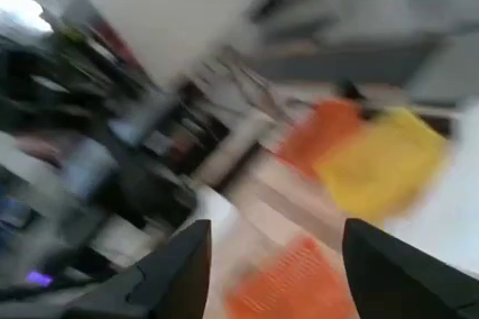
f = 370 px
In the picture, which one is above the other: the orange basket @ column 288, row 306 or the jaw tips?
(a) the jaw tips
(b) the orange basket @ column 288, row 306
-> a
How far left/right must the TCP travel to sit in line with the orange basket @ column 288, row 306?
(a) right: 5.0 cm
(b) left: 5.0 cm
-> a
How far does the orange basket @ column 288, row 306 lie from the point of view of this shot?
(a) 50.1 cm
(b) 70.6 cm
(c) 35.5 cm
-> a
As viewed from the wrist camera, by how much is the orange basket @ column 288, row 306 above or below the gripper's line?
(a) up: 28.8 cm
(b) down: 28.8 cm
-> b
